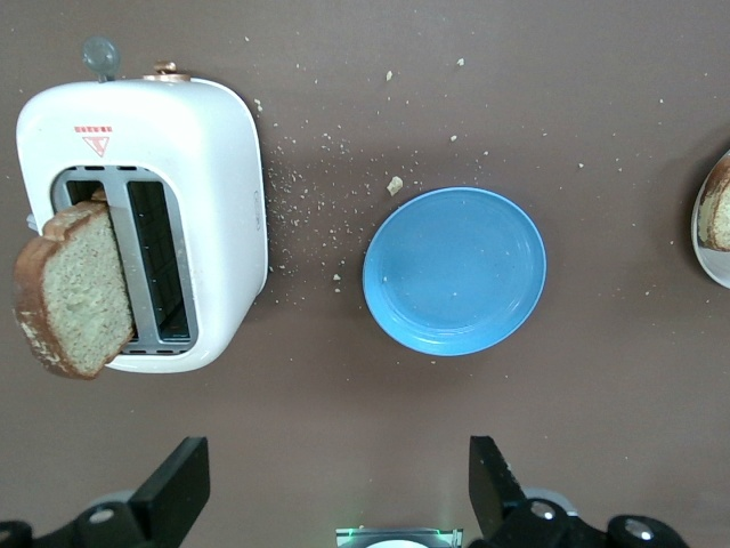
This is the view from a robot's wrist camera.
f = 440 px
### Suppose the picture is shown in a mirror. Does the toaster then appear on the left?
no

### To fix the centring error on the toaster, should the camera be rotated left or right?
left

